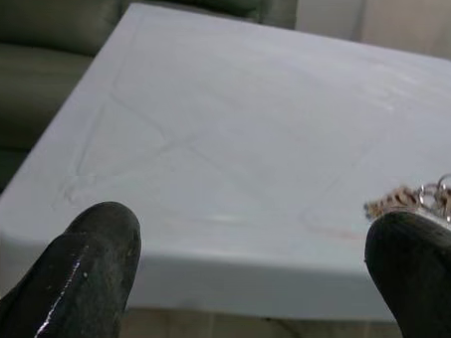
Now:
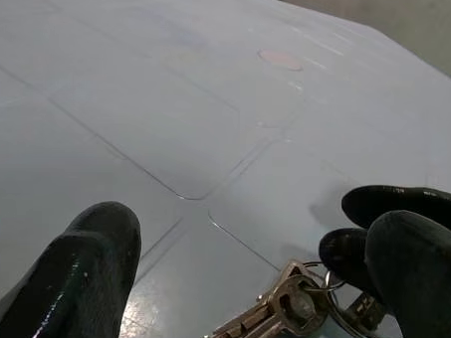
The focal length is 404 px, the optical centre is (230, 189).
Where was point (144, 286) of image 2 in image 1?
[333, 188]
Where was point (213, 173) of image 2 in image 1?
[349, 151]
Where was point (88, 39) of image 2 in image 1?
[253, 83]
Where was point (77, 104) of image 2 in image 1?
[268, 118]
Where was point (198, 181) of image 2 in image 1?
[342, 154]
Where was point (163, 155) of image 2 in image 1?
[321, 142]
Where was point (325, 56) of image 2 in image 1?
[407, 86]
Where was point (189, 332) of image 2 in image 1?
[357, 203]
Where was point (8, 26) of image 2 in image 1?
[211, 78]
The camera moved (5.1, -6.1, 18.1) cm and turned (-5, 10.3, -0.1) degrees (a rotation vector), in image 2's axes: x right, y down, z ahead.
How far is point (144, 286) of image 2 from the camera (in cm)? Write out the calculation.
In image 1: (333, 188)
Lens distortion: small
Corrected for the turn = (333, 188) rotated by (5, -10.3, 0.1) degrees = (259, 153)
Shift in y = 153 − 286 = -133 px
Pixels from centre = 153 − 189 = -36 px
Depth = (focal length × move down − pixels from centre × move ahead) / shift = (404 × (-6.1) − (-36) × 18.1) / (-133) = (-2464.4 − (-651.6)) / (-133) = -1812.8 / (-133) = 13.6 cm
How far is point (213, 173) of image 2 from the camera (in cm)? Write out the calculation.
In image 1: (349, 151)
Lens distortion: small
Corrected for the turn = (349, 151) rotated by (5, -10.3, 0.1) degrees = (274, 117)
Shift in x = 274 − 213 = 61 px
Pixels from centre = 274 − 230 = 44 px
Depth = (focal length × move right − pixels from centre × move ahead) / shift = (404 × 5.1 − 44 × 18.1) / 61 = (2060.4 − 796.4) / 61 = 1264 / 61 = 20.7 cm
